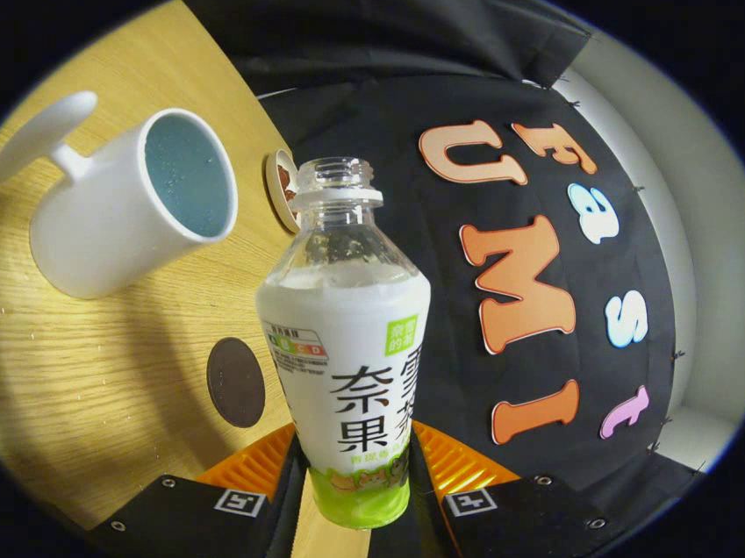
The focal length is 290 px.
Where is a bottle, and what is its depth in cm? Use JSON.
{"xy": [344, 346], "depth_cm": 7.6}
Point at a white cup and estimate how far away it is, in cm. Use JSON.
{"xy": [132, 202], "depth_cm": 6.0}
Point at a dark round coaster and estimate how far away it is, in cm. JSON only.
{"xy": [236, 382], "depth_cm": 25.5}
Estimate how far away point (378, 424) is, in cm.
9.2
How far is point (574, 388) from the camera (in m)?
0.59
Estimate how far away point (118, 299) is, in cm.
14.5
